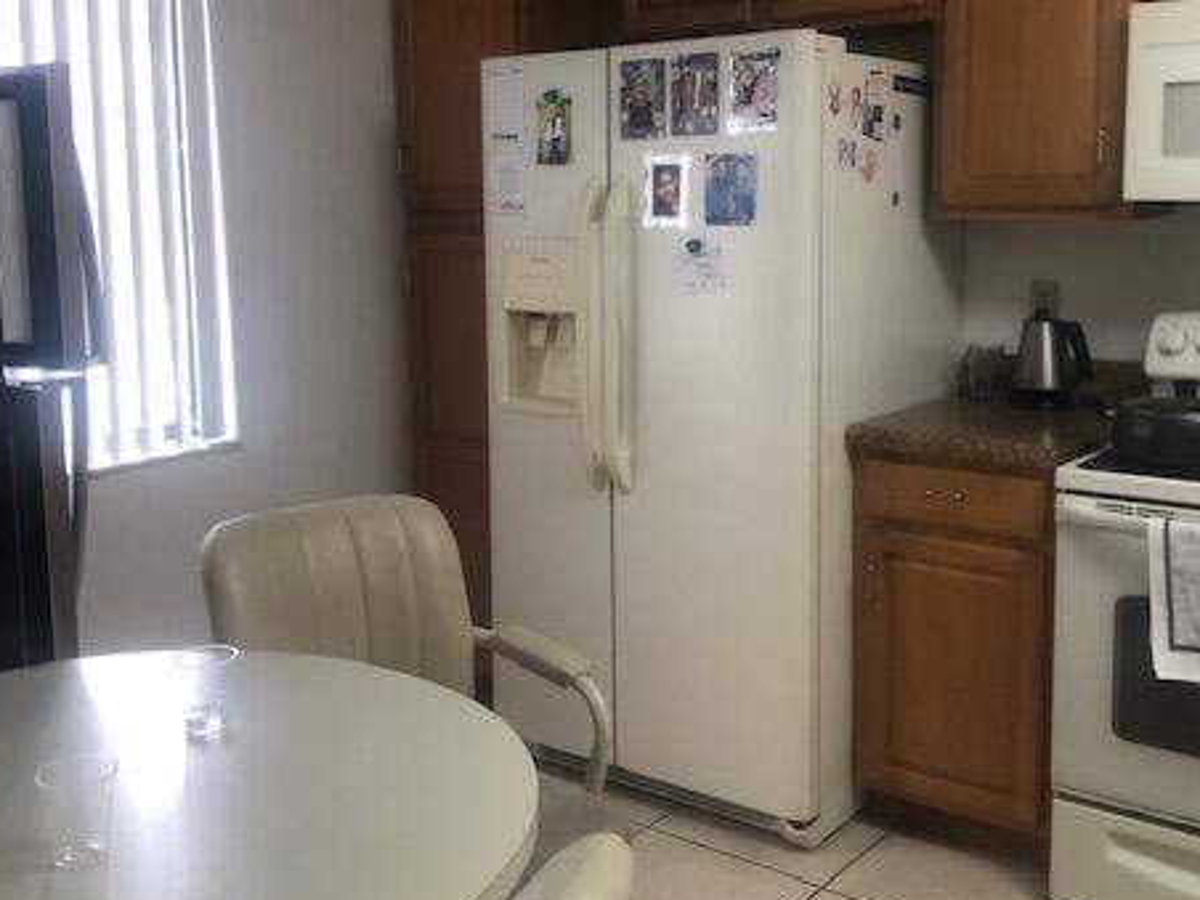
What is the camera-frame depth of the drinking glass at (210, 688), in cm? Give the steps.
Edges: (212, 643), (193, 743)
Physical size parallel to the image plane ≈ 13.9 cm
Apparent size = √((212 − 193)² + (743 − 643)²) = 102 px
Focal length ≈ 1350 px
Distance from the camera = focal length × physical size ÷ apparent size = 1350 × 13.9 ÷ 102 = 184.0 cm
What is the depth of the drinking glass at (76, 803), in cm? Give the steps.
Edges: (75, 754), (75, 867)
Physical size parallel to the image plane ≈ 12.3 cm
Apparent size = 867 − 754 = 113 px
Distance from the camera = focal length × physical size ÷ apparent size = 1350 × 12.3 ÷ 113 = 146.9 cm
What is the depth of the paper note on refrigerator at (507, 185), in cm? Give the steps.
Edges: (504, 156), (504, 216)
Physical size parallel to the image plane ≈ 14.1 cm
Apparent size = 216 − 156 = 60 px
Distance from the camera = focal length × physical size ÷ apparent size = 1350 × 14.1 ÷ 60 = 317.2 cm
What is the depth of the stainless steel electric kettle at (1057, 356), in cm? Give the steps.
Edges: (1046, 309), (1046, 401)
Physical size parallel to the image plane ≈ 21.2 cm
Apparent size = 401 − 309 = 92 px
Distance from the camera = focal length × physical size ÷ apparent size = 1350 × 21.2 ÷ 92 = 311.1 cm
